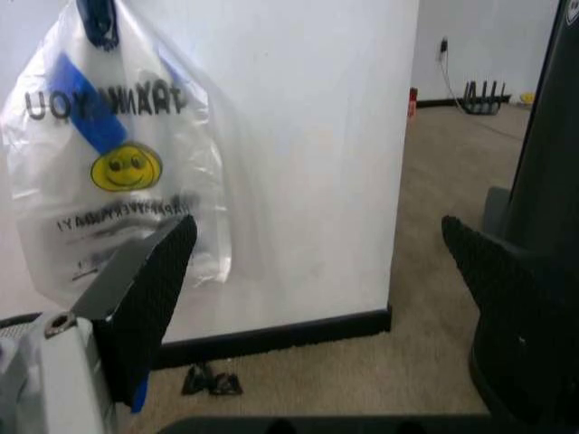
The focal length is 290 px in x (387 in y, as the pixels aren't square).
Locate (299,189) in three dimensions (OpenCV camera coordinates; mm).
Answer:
(24, -44, 566)

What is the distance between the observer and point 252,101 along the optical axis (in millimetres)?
505

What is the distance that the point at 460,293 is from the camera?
2.653 feet

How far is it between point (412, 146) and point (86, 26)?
1744 mm

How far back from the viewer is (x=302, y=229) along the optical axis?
23.32 inches

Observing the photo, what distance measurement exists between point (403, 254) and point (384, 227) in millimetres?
387

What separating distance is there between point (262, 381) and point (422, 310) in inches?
17.05

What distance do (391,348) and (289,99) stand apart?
0.472 metres

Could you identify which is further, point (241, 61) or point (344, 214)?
point (344, 214)

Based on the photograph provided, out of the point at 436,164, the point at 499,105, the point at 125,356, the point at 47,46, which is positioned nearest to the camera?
the point at 125,356

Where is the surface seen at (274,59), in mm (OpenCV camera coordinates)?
(-21, -200, 489)

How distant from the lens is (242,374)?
63.3 cm

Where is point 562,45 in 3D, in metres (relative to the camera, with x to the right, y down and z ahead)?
(0.391, -0.186, 0.418)

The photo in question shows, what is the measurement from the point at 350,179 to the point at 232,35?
0.940ft

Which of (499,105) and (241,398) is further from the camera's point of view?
(499,105)

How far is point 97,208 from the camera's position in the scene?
1.578ft

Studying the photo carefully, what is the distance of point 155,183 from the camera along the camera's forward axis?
0.495m

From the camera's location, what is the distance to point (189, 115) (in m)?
0.460

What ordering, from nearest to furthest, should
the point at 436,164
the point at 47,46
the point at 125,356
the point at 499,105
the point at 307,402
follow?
the point at 125,356 < the point at 47,46 < the point at 307,402 < the point at 436,164 < the point at 499,105

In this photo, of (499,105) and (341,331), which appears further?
(499,105)

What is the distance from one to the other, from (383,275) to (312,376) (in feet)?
0.743

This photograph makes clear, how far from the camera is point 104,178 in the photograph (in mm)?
476

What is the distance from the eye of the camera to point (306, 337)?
672 millimetres
